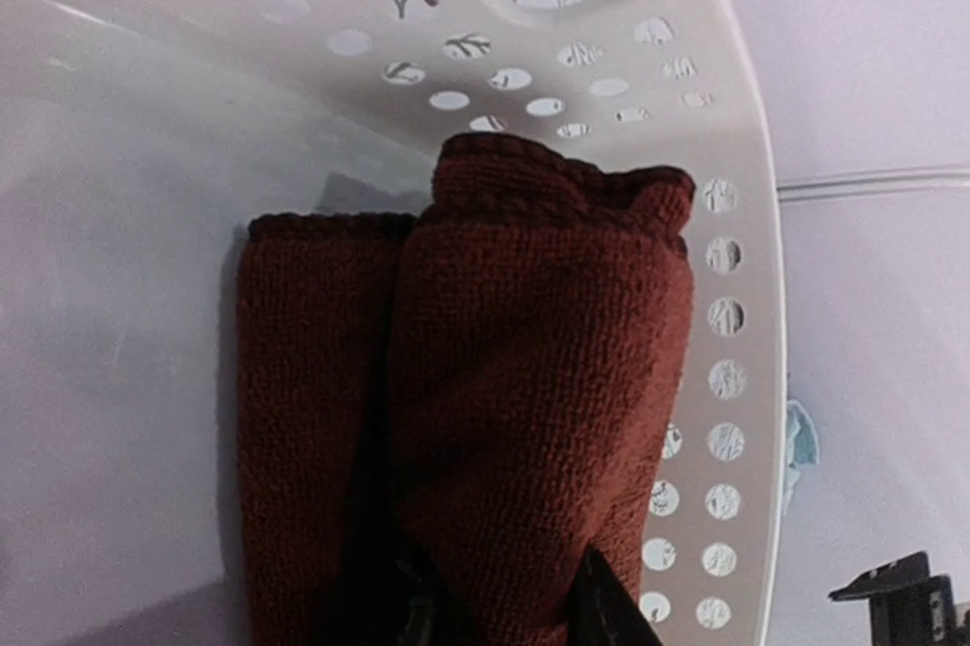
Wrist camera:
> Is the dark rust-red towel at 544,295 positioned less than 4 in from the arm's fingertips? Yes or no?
Yes.
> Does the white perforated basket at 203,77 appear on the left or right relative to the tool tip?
Left.
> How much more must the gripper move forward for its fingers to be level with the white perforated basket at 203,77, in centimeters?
Approx. 3.2 cm.
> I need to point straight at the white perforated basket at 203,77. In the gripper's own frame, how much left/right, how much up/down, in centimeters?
Left 5.7 cm, then up 8.7 cm.
